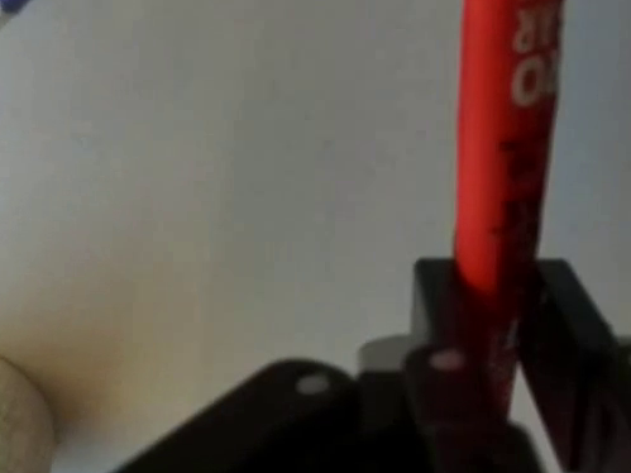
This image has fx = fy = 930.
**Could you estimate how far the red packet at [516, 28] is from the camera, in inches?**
Roughly 4.9 in.

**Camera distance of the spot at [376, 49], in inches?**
I'd say 7.4 in.

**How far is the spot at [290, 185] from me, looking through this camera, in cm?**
Maybe 20.5 cm.

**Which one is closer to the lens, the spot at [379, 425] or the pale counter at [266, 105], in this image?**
That would be the spot at [379, 425].

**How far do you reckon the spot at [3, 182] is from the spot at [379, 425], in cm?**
My estimate is 12.1 cm.

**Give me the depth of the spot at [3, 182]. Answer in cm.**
The camera is 20.6 cm from the spot at [3, 182].

